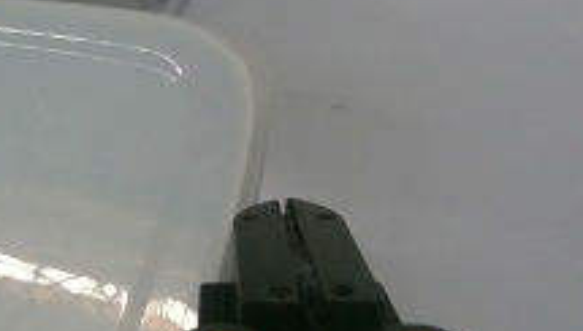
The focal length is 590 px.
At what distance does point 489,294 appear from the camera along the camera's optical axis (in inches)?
6.42

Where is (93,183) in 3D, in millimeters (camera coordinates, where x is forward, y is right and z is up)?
(178, -62, -6)

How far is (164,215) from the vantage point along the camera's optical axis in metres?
0.17

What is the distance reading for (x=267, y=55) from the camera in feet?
0.69

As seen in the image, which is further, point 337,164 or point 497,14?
point 497,14

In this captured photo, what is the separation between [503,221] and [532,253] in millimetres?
12

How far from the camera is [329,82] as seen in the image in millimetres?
204

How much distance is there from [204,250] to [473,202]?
0.262 ft

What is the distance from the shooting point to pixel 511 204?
0.18 metres

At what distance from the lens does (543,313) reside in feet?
0.53

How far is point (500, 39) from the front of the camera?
0.701ft

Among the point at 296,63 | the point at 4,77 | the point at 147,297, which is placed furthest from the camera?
the point at 296,63

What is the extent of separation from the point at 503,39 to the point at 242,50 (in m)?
0.09

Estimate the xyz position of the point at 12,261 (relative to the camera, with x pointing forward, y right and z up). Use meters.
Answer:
(0.167, -0.084, -0.029)

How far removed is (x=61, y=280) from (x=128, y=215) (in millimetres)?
28

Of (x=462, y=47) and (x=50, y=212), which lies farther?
(x=462, y=47)

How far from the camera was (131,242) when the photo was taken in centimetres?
17.1

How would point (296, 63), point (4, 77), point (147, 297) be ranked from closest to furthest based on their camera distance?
point (147, 297) < point (4, 77) < point (296, 63)

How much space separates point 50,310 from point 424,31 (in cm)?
15.5

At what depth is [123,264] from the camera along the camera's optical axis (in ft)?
0.55

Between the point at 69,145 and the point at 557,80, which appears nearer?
the point at 69,145

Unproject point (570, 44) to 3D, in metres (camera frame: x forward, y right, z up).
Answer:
(0.212, 0.093, 0.040)

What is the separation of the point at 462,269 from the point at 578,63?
87 mm
